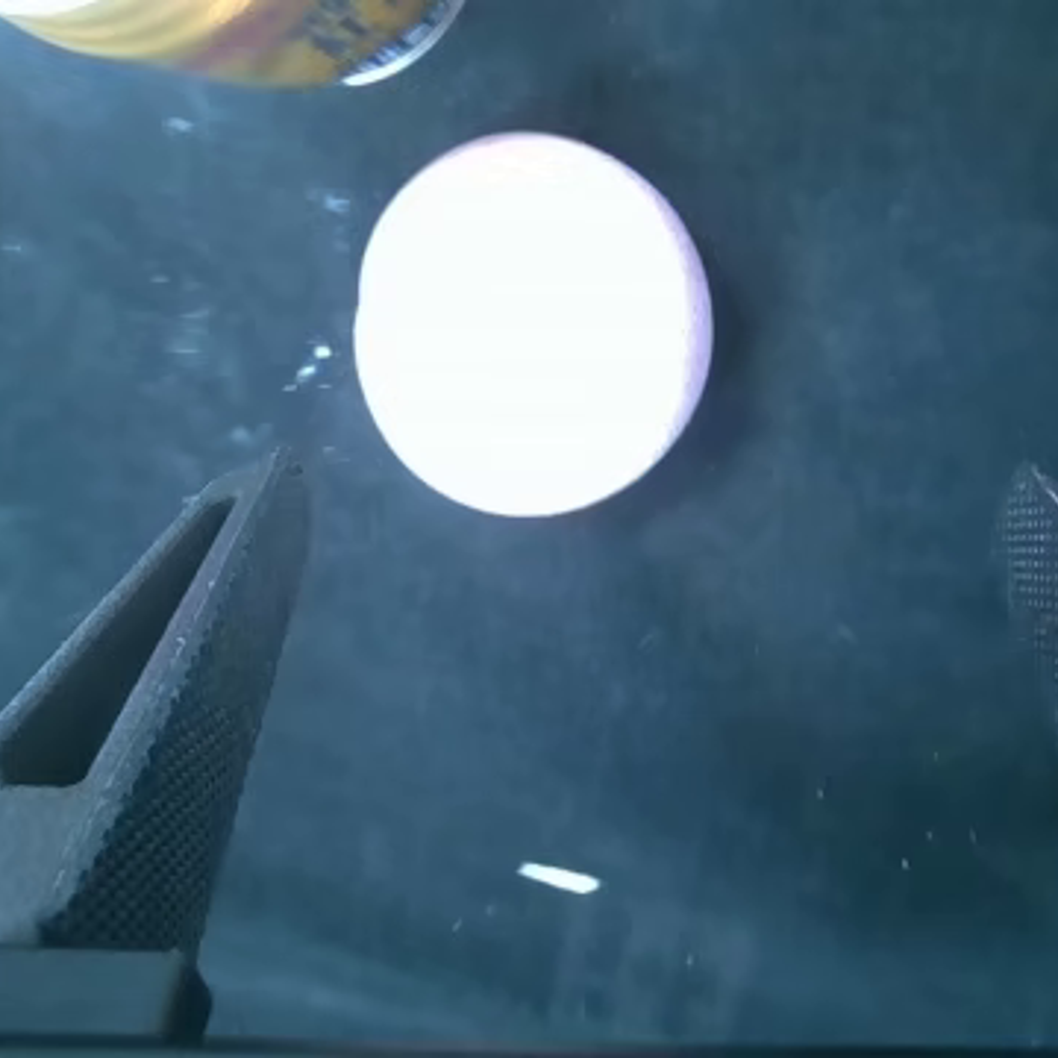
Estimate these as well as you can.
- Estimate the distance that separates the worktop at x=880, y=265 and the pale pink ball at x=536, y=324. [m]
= 0.072
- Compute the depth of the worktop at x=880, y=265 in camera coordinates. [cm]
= 18.6
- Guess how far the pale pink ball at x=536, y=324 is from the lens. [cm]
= 16.2
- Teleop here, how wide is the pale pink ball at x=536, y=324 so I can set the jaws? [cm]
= 6.4
